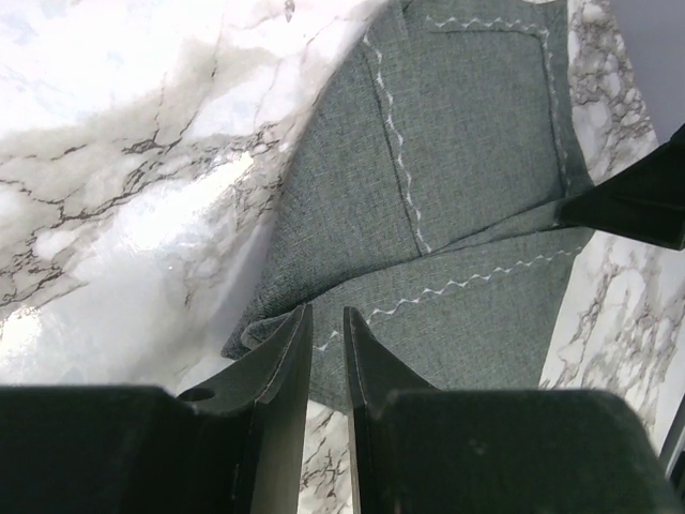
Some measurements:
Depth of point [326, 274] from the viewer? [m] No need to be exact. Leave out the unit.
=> 0.21
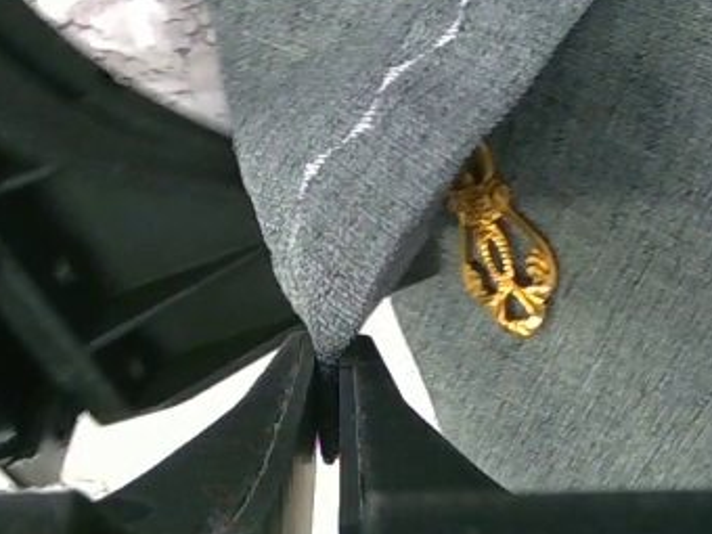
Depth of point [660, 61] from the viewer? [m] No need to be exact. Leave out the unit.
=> 0.16
